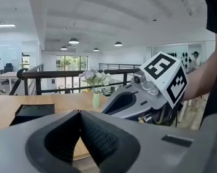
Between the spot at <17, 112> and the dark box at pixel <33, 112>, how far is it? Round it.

0.1 metres

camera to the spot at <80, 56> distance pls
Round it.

6.5 metres

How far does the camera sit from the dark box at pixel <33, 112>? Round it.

0.5 metres

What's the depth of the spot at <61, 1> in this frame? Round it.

2.4 metres

